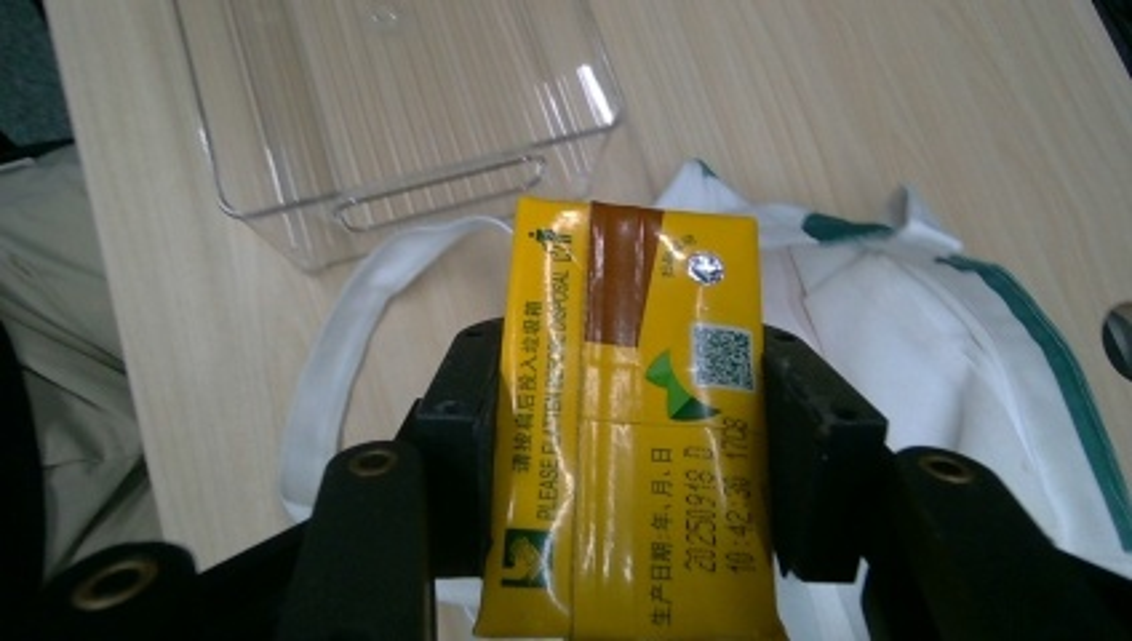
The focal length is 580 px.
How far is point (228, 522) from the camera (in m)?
0.250
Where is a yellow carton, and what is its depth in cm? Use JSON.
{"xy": [631, 554], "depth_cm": 7.2}
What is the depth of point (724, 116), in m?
0.321
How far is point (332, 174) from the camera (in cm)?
28.5
